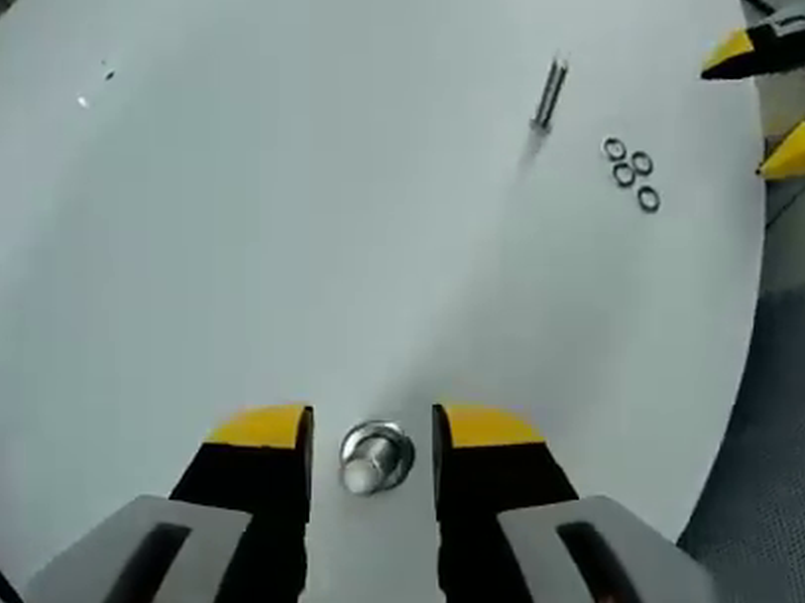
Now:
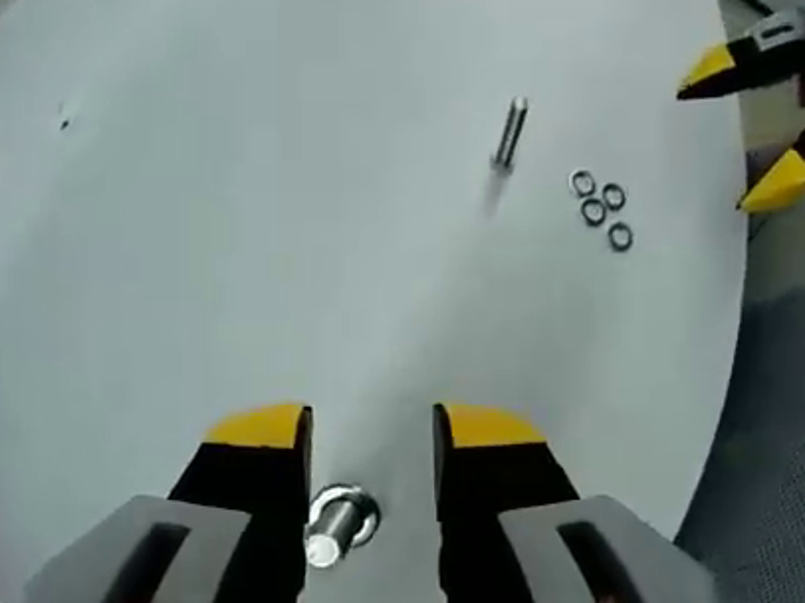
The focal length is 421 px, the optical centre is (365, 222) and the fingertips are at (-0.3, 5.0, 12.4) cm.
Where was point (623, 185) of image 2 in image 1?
[650, 154]
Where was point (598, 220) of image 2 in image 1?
[628, 183]
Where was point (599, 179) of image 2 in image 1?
[629, 146]
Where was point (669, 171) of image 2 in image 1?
[693, 144]
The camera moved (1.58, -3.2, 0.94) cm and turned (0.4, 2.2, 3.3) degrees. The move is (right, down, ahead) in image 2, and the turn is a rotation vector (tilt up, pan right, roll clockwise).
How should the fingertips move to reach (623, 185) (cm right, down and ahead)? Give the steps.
Match in image 1: (650, 154)
Lens distortion: too large to triangulate
Estimated depth ≈ 24.3 cm
Right of the camera ≈ 17.3 cm
Down from the camera ≈ -2.5 cm
Offset = (right, down, depth) - fingertips = (17.3, -2.5, 24.3) - (-0.3, 5.0, 12.4) = (17.6, -7.5, 11.9) cm
Between the fingers? no
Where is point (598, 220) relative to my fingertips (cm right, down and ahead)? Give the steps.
Match in image 1: (628, 183)
Lens distortion: too large to triangulate
Estimated depth ≈ 23.6 cm
Right of the camera ≈ 14.7 cm
Down from the camera ≈ -0.1 cm
Offset = (right, down, depth) - fingertips = (14.7, -0.1, 23.6) - (-0.3, 5.0, 12.4) = (15.0, -5.1, 11.2) cm
Between the fingers? no
